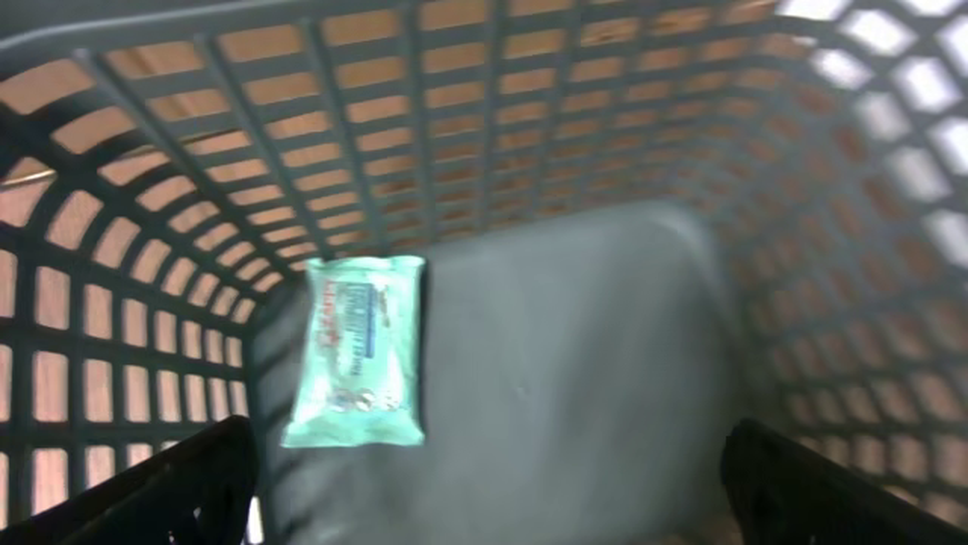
horizontal and vertical gripper correction for the grey plastic basket located at (239, 138): 10.9 cm left and 3.0 cm up.
axial distance tip to the pale green pouch located at (354, 409): 17.1 cm.
TCP to the grey plastic basket located at (239, 138) along tool axis: 14.9 cm.
fingertip-to-pale green pouch located at (354, 409) lateral offset: 8.5 cm left.
